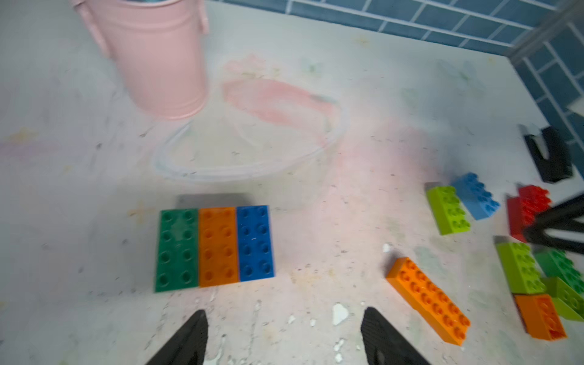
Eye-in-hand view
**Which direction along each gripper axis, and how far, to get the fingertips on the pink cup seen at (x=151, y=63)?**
0.127 metres to the left, 0.105 metres up and 0.164 metres forward in the hand's frame.

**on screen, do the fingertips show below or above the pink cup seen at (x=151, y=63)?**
In the picture, the fingertips are below the pink cup seen at (x=151, y=63).

